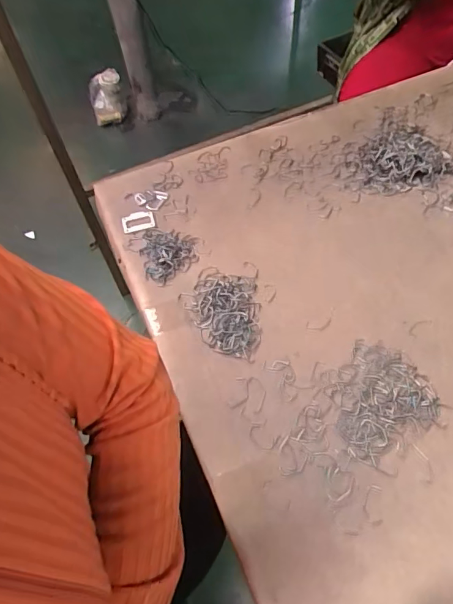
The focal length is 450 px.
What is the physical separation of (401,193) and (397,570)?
527 millimetres

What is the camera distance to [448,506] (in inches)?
18.71

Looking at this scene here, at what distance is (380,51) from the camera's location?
42.13 inches

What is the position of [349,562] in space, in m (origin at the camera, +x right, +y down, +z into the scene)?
(0.123, 0.259, 0.451)

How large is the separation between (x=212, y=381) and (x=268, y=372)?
0.071 m

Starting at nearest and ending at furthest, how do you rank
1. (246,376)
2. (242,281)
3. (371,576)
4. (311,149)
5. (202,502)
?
(371,576) < (246,376) < (242,281) < (311,149) < (202,502)

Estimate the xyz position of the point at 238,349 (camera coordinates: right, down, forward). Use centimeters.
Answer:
(1.5, 6.1, 58.3)

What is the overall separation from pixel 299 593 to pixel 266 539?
0.182 ft

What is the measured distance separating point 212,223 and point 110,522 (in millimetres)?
493

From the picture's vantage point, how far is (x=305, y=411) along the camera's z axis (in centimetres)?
53.5

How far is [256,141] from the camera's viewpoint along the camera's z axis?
811 millimetres

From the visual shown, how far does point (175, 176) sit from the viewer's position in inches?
30.22

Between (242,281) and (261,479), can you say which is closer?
(261,479)

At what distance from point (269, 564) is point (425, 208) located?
54.5 cm

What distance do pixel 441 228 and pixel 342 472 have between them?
0.402 metres

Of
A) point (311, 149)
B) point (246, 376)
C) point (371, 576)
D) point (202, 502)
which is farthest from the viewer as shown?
point (202, 502)

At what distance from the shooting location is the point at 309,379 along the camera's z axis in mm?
557

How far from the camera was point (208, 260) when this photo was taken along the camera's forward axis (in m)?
0.669

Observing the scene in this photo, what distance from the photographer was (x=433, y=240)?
2.196 ft

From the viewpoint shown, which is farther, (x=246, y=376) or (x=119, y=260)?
(x=119, y=260)

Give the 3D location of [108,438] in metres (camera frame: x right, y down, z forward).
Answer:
(-0.083, 0.096, 0.316)

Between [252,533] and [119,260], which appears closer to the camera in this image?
[252,533]

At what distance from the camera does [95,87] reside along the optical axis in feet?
7.413
